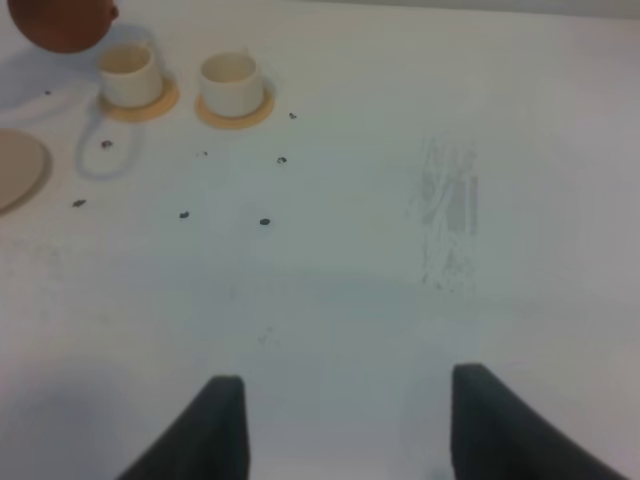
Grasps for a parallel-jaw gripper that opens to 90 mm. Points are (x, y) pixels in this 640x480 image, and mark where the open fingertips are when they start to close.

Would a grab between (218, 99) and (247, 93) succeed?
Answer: No

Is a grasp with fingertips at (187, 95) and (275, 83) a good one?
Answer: Yes

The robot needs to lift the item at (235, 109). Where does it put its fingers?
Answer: [[190, 101], [274, 90]]

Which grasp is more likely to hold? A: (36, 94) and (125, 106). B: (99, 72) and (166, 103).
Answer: B

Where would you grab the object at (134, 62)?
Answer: [[84, 91], [179, 80]]

